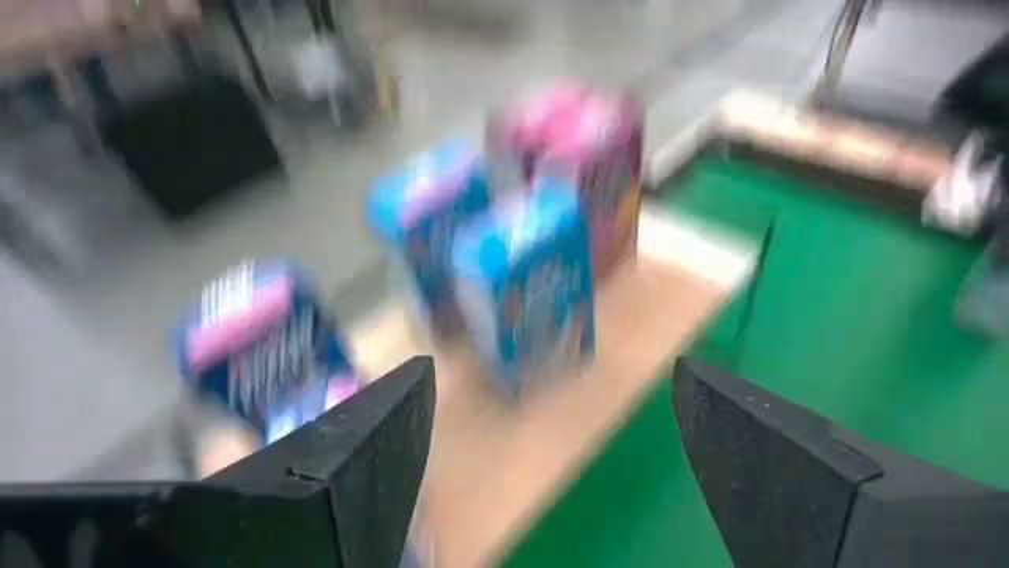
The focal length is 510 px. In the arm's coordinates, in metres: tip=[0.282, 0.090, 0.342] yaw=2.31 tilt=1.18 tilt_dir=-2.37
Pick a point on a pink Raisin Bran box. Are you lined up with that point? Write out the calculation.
Pink Raisin Bran box: pixel (590, 156)
Going straight down, the gripper lands: below the picture
Gap right in the picture ~ 0.035 m
Gap up in the picture ~ 0.225 m
Picture right, in the arm's axes = (cos(yaw), sin(yaw)) = (cos(2.31), sin(2.31)) = (-0.674, 0.739)
Picture up, in the arm's axes = (-sin(yaw), cos(yaw)) = (-0.739, -0.674)
Move = gap right * picture right + gap up * picture up = 0.035 * (-0.674, 0.739) + 0.225 * (-0.739, -0.674) = (-0.190, -0.126) m
Goal = tip + move = (0.282, 0.090) + (-0.190, -0.126) = (0.092, -0.036) m
Length of the move = sqrt((-0.190)**2 + (-0.126)**2) = 0.228 m
Lined up (within 0.02 m)? 0.228 >= 0.02, so no
